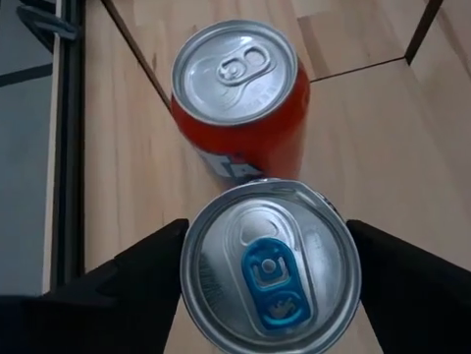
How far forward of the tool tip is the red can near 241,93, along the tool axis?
3.0 cm

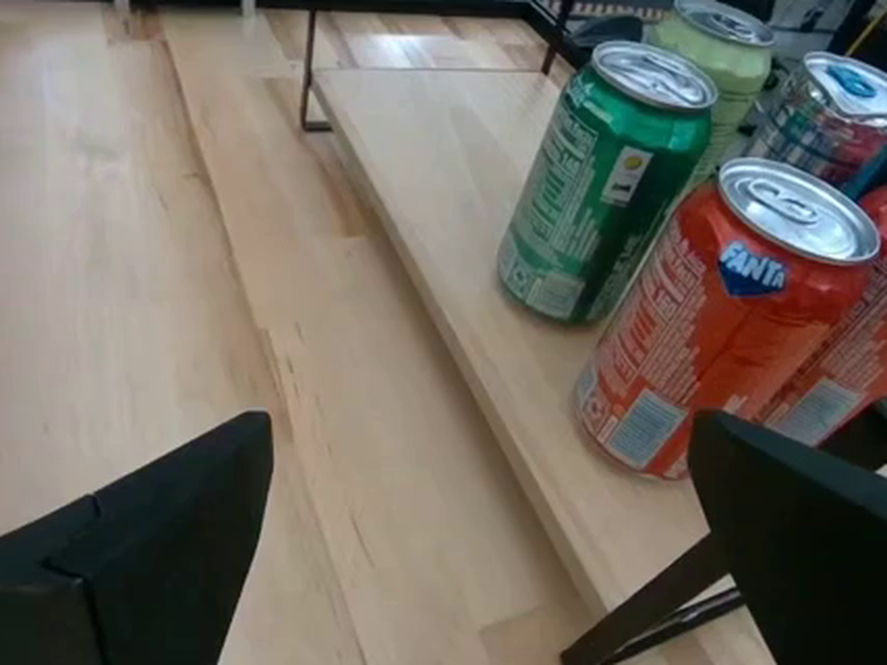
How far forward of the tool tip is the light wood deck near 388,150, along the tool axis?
33.4 cm

